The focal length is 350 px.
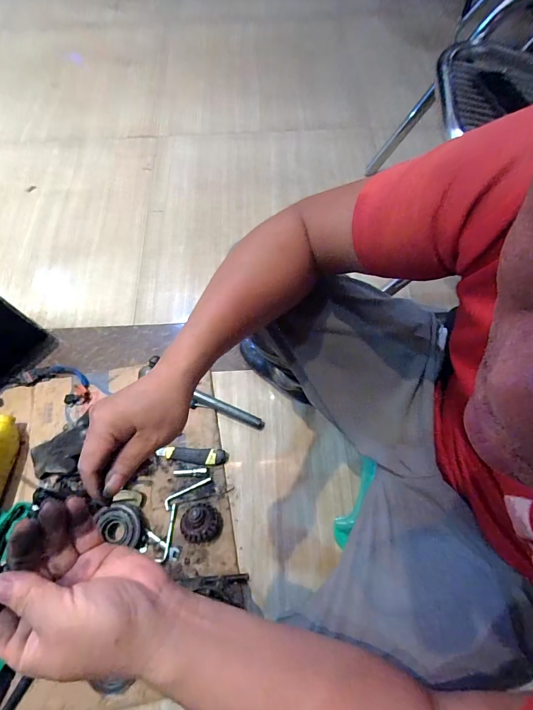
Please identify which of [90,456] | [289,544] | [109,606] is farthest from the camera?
[289,544]

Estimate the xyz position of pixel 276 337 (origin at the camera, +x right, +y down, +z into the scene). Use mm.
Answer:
(13, -25, 483)

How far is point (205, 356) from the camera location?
0.343 meters

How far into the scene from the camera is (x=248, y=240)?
386mm

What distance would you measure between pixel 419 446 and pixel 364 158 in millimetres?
1339

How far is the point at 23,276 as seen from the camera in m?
1.190

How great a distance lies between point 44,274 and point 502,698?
143.3 cm

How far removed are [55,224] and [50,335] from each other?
501 mm

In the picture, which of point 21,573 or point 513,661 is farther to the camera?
point 513,661

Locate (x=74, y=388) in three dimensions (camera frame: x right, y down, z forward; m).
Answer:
(-0.495, 0.086, 0.898)

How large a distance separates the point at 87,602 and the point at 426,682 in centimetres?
30.0

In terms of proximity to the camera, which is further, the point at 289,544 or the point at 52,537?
the point at 289,544

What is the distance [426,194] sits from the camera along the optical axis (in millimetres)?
272

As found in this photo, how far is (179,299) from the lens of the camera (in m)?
1.060

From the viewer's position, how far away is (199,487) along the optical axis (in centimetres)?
81.0

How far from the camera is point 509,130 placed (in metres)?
0.244

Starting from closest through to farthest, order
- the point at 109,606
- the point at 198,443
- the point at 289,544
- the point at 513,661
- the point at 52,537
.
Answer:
the point at 109,606 < the point at 52,537 < the point at 513,661 < the point at 289,544 < the point at 198,443

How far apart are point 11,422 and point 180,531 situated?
0.474m

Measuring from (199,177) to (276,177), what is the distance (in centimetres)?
35.7

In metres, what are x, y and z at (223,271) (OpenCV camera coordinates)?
(-0.046, -0.091, 0.380)

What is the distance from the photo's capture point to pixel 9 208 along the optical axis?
4.041ft

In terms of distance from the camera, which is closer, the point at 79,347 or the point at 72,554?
the point at 72,554

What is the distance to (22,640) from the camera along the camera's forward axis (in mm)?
225
